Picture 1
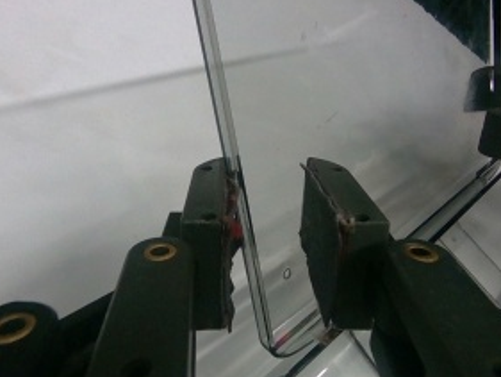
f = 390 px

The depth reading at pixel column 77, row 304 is 137 millimeters.
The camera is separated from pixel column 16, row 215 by 145 millimeters.
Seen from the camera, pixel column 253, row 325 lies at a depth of 158 millimeters.
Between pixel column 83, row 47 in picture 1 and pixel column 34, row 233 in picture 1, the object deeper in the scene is pixel column 83, row 47 in picture 1.
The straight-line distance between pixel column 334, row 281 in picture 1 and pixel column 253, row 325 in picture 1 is 90 millimeters.
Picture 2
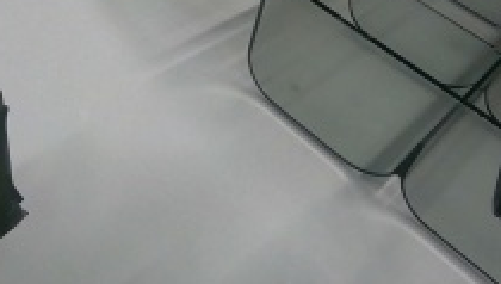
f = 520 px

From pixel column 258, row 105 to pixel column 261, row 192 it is 34 millimeters.
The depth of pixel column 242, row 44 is 192 millimeters.
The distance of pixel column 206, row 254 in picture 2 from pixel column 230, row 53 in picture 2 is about 79 millimeters.
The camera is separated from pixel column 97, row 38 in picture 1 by 216 millimeters.
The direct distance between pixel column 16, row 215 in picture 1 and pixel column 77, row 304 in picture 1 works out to 43 millimeters.
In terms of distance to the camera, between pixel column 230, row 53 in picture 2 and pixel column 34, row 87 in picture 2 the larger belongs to pixel column 230, row 53 in picture 2.
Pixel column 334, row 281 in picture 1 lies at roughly 77 millimeters from the camera.
